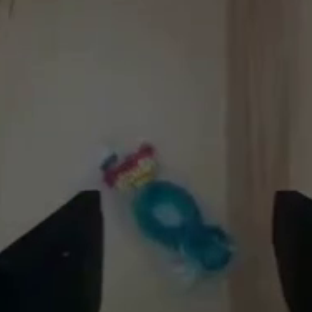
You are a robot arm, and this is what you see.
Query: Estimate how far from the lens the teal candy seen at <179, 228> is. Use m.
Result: 0.219 m.
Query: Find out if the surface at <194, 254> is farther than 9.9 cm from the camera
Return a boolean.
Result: True
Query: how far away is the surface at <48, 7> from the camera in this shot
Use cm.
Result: 24.6 cm.
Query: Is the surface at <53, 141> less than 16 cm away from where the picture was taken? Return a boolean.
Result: False
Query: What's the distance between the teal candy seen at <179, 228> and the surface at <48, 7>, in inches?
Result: 4.6 in.
